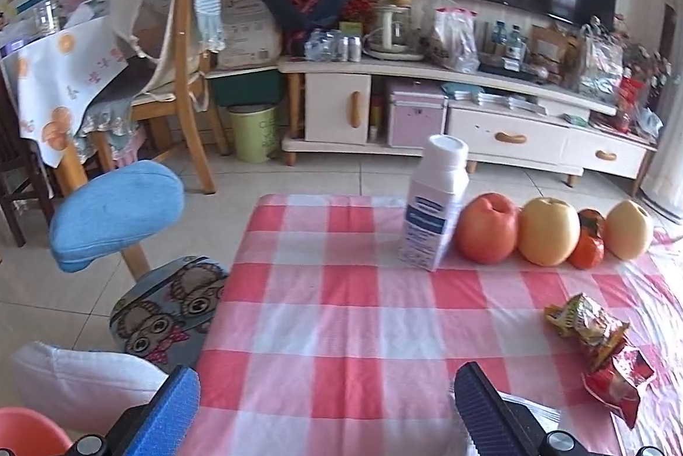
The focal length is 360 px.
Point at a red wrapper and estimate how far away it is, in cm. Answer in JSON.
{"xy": [622, 380], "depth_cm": 22.6}
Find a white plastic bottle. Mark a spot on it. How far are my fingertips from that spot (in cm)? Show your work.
Where the fingertips would meet: at (329, 366), depth ≈ 13.1 cm
White plastic bottle: at (439, 181), depth ≈ 30.6 cm
Ahead = object depth − fingertip depth = 30.6 − 13.1 = 17.5 cm
Right of the fingertips ≈ 9.8 cm
Down from the fingertips ≈ -11.5 cm
Straight-line distance = √(ahead² + right² + down²) = √(17.5² + 9.8² + (-11.5)²) = 23.1 cm
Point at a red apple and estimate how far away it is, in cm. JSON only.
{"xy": [485, 237], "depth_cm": 35.0}
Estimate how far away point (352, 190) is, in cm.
132.9
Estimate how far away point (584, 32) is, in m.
0.986
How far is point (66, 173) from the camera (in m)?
0.960
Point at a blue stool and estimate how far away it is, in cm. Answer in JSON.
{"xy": [162, 319], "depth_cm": 56.4}
